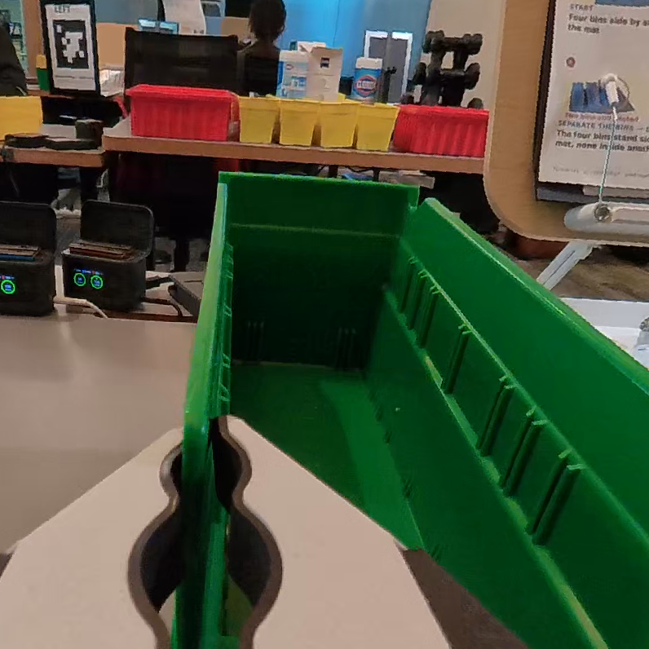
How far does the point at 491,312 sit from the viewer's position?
259 millimetres

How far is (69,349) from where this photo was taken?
0.54 meters

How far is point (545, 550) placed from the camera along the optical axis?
187mm

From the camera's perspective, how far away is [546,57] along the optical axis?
56.1 centimetres

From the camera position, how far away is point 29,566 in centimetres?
8.1

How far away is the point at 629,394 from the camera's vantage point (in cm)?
17.4
